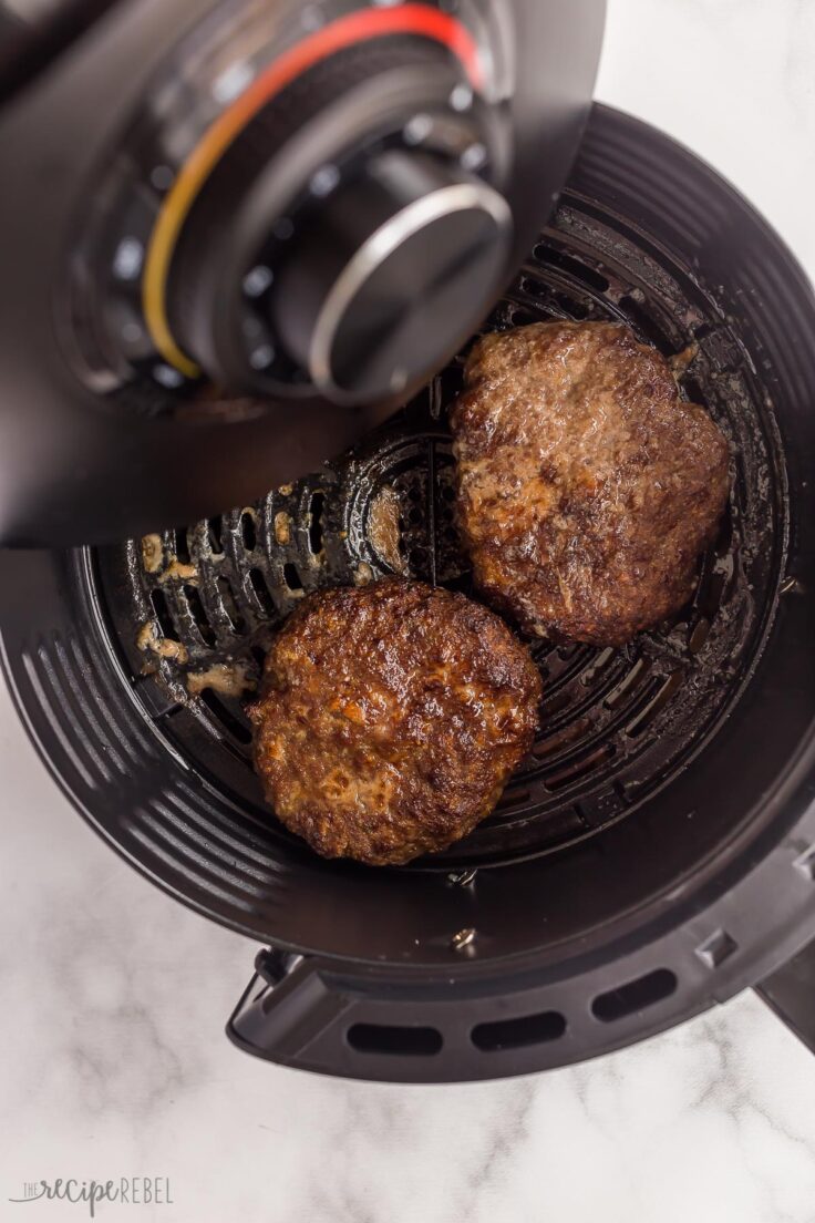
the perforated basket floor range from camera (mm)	500
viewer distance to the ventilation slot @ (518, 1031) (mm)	385
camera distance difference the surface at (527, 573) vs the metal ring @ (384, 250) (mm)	169
